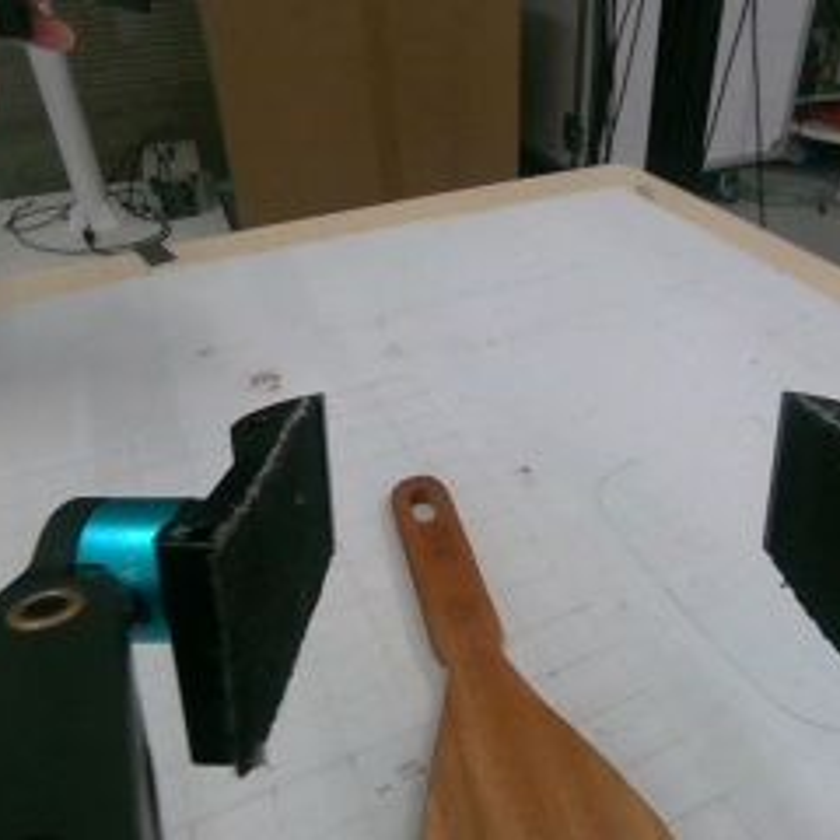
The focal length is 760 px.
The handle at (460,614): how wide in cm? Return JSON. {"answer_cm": 2.2}
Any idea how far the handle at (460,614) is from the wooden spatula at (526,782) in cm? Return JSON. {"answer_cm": 6.5}
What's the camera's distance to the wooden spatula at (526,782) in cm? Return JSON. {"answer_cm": 21.5}
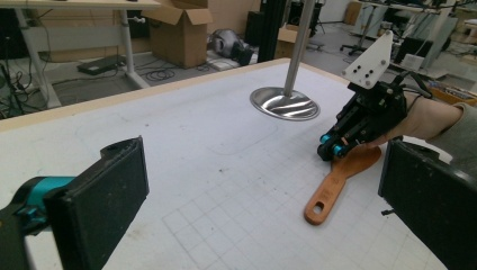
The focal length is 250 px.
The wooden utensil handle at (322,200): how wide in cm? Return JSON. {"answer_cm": 2.5}
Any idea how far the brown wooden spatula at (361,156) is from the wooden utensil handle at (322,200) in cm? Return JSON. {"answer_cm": 13.7}
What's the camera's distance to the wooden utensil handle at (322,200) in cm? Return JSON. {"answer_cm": 29.2}
